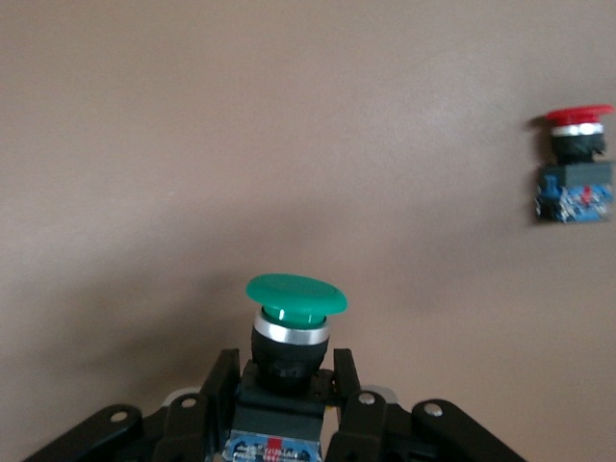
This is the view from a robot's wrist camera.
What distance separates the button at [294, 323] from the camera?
133 millimeters
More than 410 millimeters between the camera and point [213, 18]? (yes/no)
no
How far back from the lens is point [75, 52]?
268 millimeters
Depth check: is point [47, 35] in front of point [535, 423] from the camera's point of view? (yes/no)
yes
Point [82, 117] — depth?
275 millimeters
